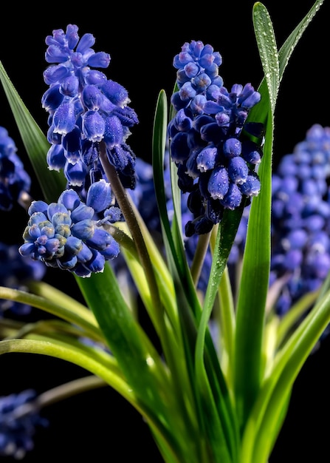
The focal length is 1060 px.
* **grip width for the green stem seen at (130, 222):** 3mm
